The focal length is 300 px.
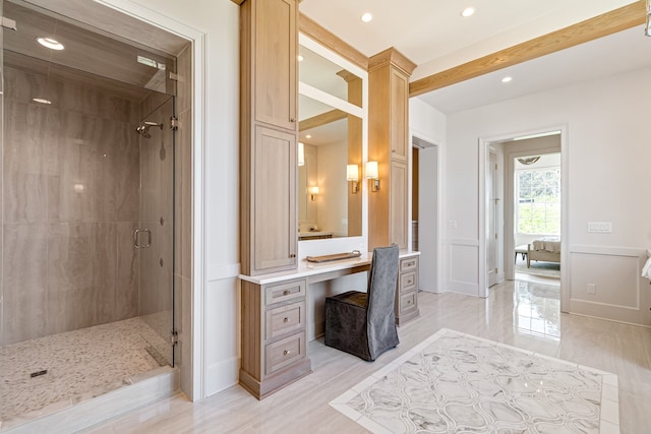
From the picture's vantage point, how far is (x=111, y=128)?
348 cm

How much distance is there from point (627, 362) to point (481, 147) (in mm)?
3291

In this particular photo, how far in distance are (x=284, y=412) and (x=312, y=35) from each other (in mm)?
3339

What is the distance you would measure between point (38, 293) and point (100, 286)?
20.3 inches

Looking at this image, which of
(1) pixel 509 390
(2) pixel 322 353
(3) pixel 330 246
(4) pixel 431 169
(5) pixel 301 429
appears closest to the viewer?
(5) pixel 301 429

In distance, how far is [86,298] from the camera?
3.34m

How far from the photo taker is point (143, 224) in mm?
3398

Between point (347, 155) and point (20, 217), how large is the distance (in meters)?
3.44

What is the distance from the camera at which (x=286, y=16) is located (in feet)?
8.25

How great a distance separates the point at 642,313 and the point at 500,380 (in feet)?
8.94

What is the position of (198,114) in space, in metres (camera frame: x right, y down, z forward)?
(-0.91, -0.74, 2.14)

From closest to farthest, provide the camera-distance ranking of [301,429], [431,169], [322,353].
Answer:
[301,429] → [322,353] → [431,169]

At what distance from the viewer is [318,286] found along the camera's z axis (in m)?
3.20

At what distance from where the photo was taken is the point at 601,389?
2.22 meters

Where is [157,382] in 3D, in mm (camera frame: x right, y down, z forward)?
(-1210, 1192, 2139)

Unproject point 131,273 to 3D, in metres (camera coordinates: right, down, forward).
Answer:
(-2.35, 0.69, 3.61)

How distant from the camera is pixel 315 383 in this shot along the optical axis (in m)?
2.30

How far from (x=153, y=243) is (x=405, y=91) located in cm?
350

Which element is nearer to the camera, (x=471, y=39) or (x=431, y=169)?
(x=471, y=39)

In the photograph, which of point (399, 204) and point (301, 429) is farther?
point (399, 204)

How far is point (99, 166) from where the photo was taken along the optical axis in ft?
11.2

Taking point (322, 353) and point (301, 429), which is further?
point (322, 353)

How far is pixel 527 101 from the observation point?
4449 mm
